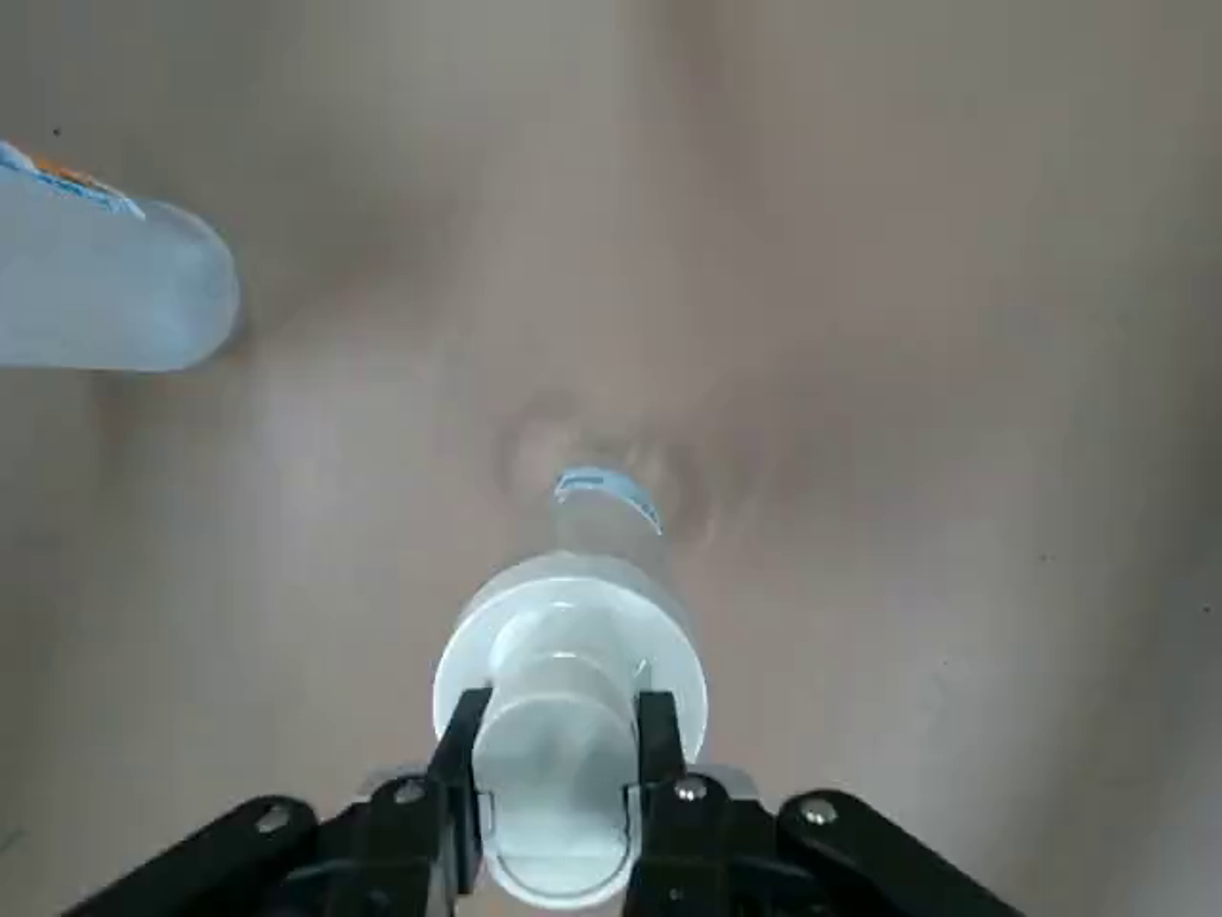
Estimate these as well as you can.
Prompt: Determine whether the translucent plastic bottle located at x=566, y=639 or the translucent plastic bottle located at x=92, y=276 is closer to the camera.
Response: In the depth comparison of the translucent plastic bottle located at x=566, y=639 and the translucent plastic bottle located at x=92, y=276, the closer one is the translucent plastic bottle located at x=566, y=639.

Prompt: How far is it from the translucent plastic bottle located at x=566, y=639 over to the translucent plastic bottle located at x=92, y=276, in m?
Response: From the translucent plastic bottle located at x=566, y=639 to the translucent plastic bottle located at x=92, y=276 it is 0.260 meters.

